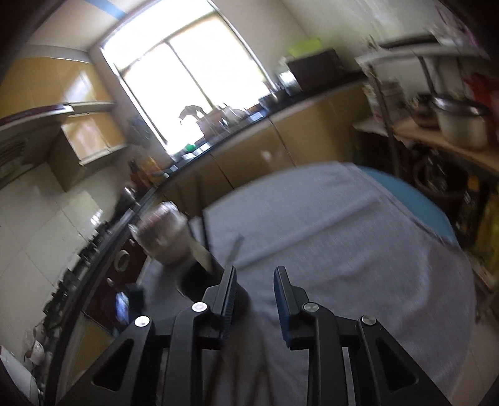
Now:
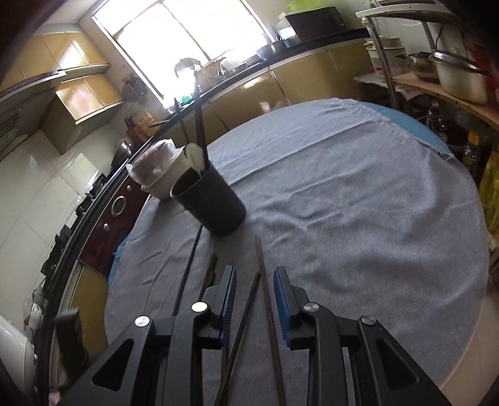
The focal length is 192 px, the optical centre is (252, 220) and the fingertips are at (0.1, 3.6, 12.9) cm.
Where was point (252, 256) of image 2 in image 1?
[255, 347]
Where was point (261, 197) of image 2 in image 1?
[264, 287]
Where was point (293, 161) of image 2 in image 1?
[296, 248]
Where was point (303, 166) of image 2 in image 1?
[305, 255]
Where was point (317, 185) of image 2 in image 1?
[318, 279]
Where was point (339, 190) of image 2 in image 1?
[339, 287]
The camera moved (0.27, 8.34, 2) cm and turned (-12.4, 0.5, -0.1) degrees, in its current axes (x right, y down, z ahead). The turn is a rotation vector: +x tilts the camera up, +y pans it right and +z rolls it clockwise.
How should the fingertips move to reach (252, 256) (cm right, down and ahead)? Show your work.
In image 1: (255, 347)
Lens distortion: too large to triangulate
Depth by eye ≈ 25.0 cm
Right of the camera = (x − centre x) × depth / focal length = (252 − 252) × 25.0 / 192 = 0.0 cm
Down from the camera = (y − centre y) × depth / focal length = (256 − 220) × 25.0 / 192 = 4.7 cm
From the fingertips = (right, down, depth) − fingertips = (0.0, 4.7, 25.0) − (0.1, 3.6, 12.9) = (-0.1, 1.1, 12.1) cm
Would the fingertips close on that exact spot? no
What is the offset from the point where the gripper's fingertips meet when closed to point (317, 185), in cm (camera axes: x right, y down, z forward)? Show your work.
In image 1: (318, 279)
Lens distortion: too large to triangulate
Depth by eye ≈ 26.8 cm
Right of the camera ≈ 9.5 cm
Down from the camera ≈ -5.1 cm
From the fingertips = (right, down, depth) − fingertips = (9.5, -5.1, 26.8) − (0.1, 3.6, 12.9) = (9.4, -8.7, 13.9) cm
Would the fingertips close on that exact spot? no
